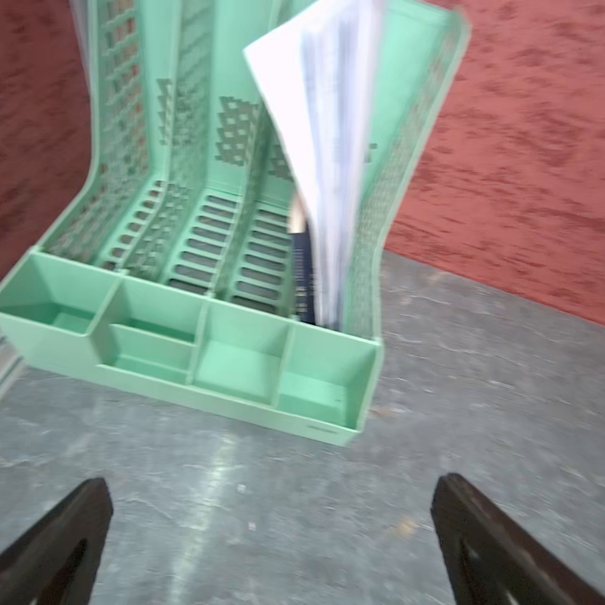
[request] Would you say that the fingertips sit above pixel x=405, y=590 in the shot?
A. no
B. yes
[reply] B. yes
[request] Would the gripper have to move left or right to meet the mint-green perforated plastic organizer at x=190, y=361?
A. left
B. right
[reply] A. left
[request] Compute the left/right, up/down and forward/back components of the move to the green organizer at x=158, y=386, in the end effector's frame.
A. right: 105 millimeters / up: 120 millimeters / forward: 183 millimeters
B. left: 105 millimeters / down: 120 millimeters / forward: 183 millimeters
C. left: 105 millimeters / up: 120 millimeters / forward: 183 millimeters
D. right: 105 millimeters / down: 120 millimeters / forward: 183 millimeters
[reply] B. left: 105 millimeters / down: 120 millimeters / forward: 183 millimeters
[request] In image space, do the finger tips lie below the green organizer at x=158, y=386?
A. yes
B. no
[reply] A. yes
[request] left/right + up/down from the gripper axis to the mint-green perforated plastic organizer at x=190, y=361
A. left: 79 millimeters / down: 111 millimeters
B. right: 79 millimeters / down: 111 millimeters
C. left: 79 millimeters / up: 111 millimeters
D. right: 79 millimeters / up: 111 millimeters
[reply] A. left: 79 millimeters / down: 111 millimeters
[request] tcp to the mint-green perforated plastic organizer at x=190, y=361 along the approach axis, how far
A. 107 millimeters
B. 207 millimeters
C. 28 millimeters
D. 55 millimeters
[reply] B. 207 millimeters
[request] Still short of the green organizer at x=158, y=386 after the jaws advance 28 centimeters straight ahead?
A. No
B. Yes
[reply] A. No
